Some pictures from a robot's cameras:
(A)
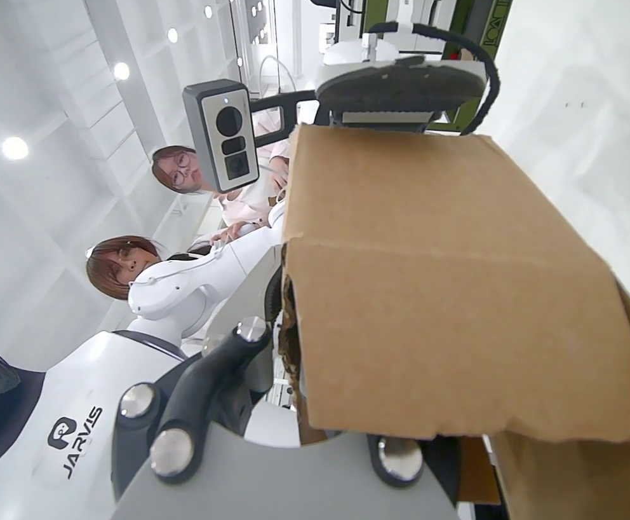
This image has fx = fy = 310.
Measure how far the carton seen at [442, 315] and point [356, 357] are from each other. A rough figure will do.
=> approx. 21 mm
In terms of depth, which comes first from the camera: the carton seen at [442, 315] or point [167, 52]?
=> the carton seen at [442, 315]
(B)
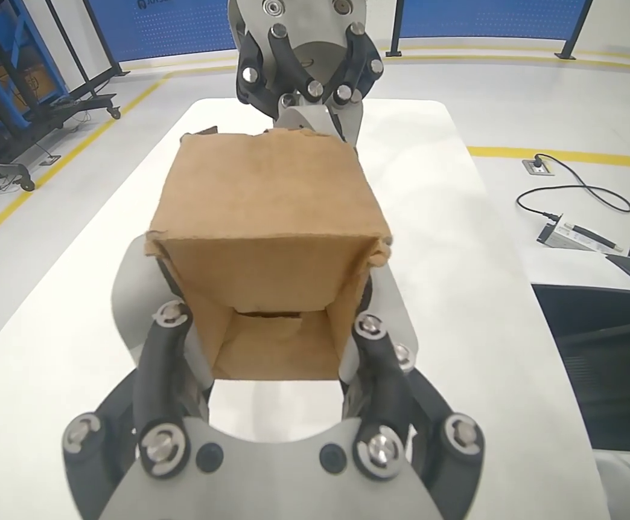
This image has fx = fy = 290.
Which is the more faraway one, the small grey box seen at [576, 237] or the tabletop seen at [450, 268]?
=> the small grey box
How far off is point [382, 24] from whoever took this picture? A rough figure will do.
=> approx. 2497 mm
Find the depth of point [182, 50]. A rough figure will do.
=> approx. 2681 mm
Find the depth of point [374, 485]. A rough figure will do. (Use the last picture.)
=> approx. 55 mm
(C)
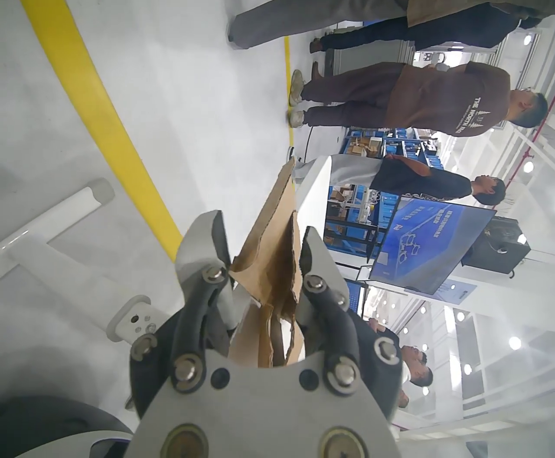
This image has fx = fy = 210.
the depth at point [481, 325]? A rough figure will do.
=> approx. 3935 mm
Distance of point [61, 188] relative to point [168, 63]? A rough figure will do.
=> approx. 531 mm
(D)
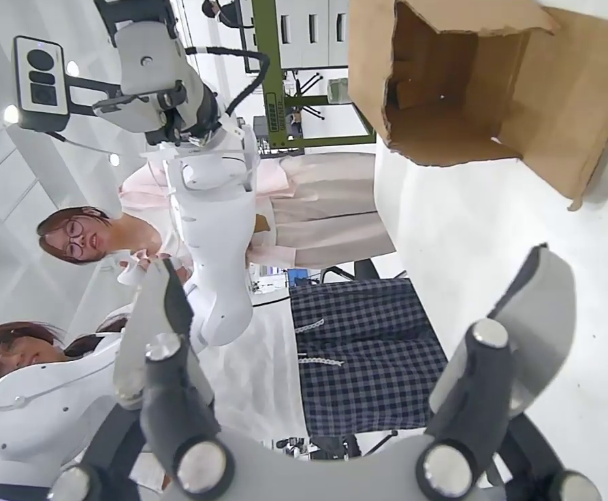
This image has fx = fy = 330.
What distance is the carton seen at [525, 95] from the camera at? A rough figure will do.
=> approx. 172 mm
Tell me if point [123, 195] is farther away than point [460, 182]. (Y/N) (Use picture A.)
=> Y
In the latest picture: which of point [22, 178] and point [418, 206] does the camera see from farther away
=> point [22, 178]
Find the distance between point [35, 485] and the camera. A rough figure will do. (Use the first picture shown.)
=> approx. 290 mm
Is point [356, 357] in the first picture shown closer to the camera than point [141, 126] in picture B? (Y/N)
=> Y
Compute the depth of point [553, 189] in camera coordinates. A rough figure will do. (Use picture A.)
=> approx. 319 mm
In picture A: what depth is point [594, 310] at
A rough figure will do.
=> approx. 67 mm
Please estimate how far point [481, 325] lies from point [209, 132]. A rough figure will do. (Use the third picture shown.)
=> approx. 6079 mm
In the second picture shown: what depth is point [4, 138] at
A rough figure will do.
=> approx. 1511 mm
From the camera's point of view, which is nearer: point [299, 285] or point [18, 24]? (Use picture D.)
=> point [299, 285]
